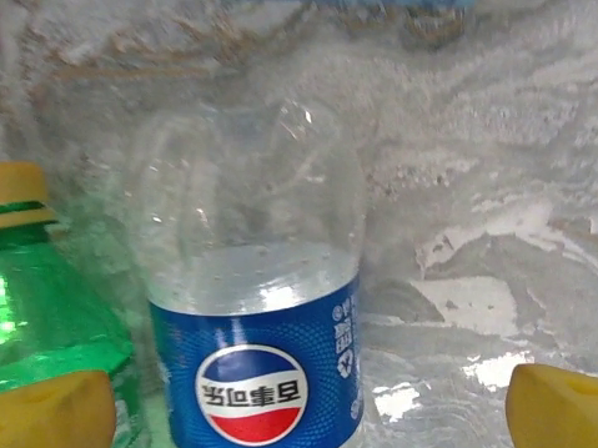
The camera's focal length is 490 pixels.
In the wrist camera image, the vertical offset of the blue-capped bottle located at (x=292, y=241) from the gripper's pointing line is thirteen millimetres up.
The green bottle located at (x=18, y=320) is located eighty-eight millimetres from the end effector's fingertips.
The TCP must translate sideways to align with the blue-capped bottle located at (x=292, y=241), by four millimetres left.
